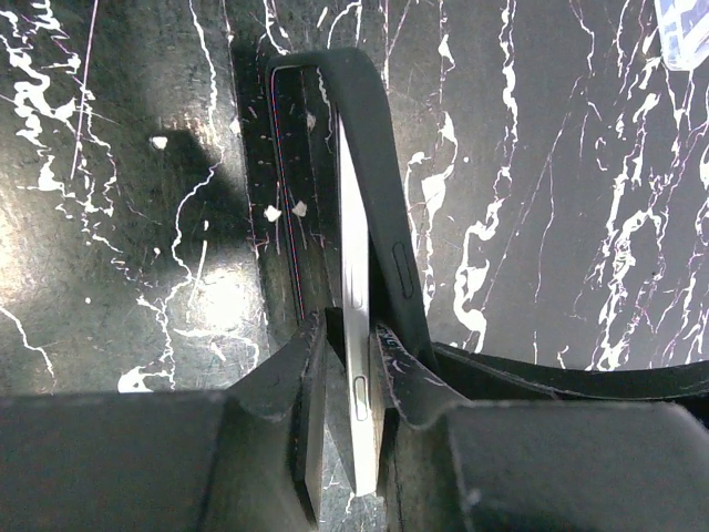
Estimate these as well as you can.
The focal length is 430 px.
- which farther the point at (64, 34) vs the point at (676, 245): the point at (676, 245)
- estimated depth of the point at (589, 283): 29.5 cm
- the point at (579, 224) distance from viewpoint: 26.8 cm
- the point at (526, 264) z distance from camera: 25.8 cm
